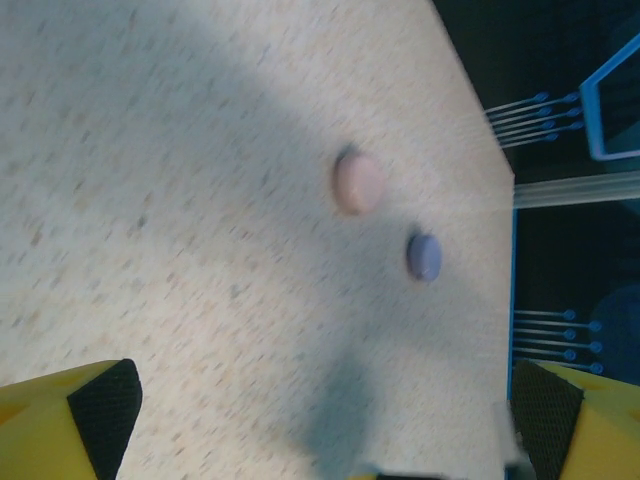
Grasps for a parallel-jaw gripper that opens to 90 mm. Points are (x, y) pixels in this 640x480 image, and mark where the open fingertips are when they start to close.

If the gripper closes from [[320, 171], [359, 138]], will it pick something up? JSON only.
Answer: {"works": false, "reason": "slips"}

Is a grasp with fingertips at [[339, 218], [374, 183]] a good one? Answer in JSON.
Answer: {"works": true}

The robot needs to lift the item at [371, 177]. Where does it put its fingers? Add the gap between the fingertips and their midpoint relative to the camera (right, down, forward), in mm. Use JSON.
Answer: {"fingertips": [[344, 142], [357, 227]], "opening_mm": 67, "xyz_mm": [25, -42, 307]}

